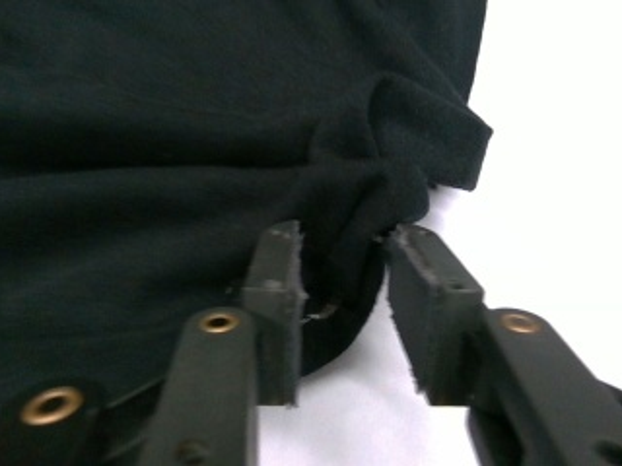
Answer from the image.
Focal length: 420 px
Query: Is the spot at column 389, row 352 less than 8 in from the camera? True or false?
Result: True
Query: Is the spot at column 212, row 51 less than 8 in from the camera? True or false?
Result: True
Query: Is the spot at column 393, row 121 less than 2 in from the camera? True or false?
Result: False
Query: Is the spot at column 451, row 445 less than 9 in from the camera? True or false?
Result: True
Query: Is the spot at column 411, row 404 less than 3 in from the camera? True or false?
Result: False
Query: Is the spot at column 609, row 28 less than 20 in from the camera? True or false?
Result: True
